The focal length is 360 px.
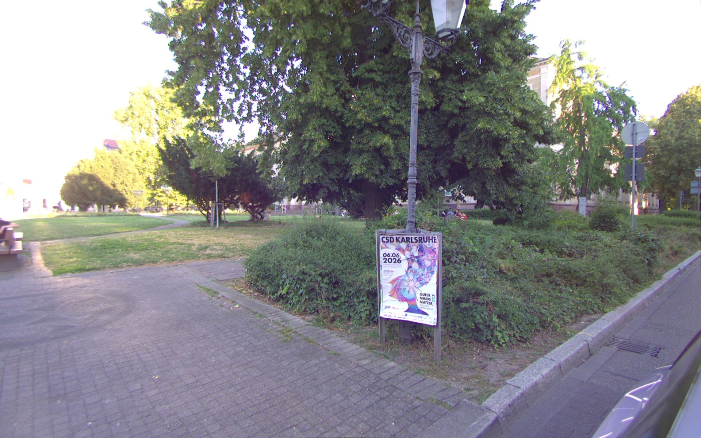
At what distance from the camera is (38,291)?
6187 mm

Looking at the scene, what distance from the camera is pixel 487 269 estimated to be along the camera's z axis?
564 cm

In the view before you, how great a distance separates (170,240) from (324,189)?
211 inches

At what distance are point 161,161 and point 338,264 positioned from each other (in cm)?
1922

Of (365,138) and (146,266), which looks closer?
(146,266)

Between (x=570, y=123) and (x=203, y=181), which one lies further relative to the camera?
(x=570, y=123)

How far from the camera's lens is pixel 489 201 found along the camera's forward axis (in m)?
11.1

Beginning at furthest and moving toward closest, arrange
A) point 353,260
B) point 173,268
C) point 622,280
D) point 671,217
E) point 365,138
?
1. point 671,217
2. point 365,138
3. point 173,268
4. point 622,280
5. point 353,260

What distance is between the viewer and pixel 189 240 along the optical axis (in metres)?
12.4

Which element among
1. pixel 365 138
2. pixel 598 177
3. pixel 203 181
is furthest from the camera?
pixel 598 177

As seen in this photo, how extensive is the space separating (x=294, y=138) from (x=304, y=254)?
284 inches

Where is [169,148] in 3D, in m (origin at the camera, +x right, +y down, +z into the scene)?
(-10.37, -3.75, 21.36)

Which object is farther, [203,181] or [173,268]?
[203,181]

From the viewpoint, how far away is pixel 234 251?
399 inches

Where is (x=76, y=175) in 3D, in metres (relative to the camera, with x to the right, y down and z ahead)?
(-55.27, -7.80, 74.48)

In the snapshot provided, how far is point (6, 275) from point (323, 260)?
6.88 m

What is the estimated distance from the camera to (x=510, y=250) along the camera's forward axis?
7.35 m

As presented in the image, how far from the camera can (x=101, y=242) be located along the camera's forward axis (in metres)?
11.4

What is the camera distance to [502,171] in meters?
12.0

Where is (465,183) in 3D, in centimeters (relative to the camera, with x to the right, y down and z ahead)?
(372, -95, 1125)

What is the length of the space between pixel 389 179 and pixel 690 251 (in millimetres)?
10846

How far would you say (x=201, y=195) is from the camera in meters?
21.4

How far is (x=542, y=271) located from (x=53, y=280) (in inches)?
346
